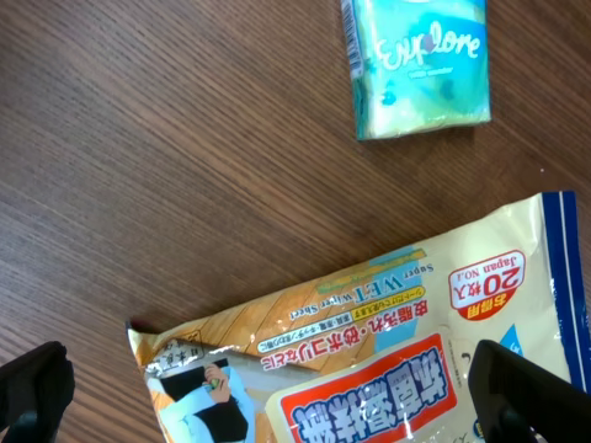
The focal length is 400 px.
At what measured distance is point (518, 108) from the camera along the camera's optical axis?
20.1 centimetres

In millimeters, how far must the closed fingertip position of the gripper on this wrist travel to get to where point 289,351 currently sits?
90

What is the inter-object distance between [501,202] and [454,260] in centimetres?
4.6

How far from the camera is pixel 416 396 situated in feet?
0.645

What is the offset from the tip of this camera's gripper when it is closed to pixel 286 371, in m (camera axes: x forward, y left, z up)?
(0.086, -0.002, -0.034)

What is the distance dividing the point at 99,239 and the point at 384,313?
139 mm

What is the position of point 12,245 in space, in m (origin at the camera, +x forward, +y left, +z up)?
(0.182, 0.135, -0.011)

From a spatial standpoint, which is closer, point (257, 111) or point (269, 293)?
point (257, 111)

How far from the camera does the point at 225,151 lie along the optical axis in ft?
0.610

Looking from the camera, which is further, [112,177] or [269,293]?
[269,293]

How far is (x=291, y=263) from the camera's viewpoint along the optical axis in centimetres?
20.3

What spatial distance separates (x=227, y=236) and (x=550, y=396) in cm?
14.8

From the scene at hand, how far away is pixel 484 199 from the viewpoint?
21.0cm

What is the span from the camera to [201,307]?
0.662 feet

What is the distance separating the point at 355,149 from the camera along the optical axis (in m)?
0.194

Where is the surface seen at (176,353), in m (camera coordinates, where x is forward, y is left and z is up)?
(0.178, 0.054, -0.060)

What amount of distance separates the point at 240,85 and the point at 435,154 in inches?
3.93

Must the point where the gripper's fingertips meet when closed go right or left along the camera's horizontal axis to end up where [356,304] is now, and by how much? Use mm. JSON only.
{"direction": "right", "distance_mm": 34}

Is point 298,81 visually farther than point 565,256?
No

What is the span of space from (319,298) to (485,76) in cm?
11.9

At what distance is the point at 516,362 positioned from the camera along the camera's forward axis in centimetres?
8.3

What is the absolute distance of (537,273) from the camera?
0.669ft

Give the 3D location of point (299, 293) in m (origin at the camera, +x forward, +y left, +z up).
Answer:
(0.194, -0.002, -0.035)

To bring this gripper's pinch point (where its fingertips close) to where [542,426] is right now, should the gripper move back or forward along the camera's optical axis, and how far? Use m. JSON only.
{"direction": "back", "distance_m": 0.021}

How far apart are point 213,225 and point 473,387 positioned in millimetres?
132
